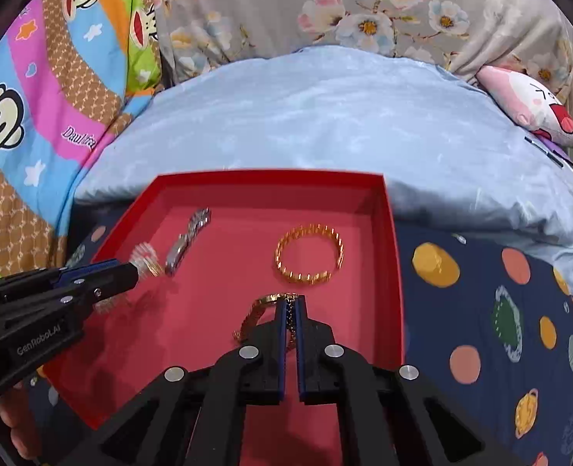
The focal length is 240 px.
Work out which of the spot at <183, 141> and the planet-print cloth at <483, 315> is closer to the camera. The planet-print cloth at <483, 315>.
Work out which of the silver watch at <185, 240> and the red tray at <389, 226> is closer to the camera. The red tray.
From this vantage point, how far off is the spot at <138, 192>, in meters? 0.27 m.
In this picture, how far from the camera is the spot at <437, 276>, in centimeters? 17 cm.
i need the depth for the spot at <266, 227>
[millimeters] 229 mm.
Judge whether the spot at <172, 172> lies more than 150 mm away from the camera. Yes.
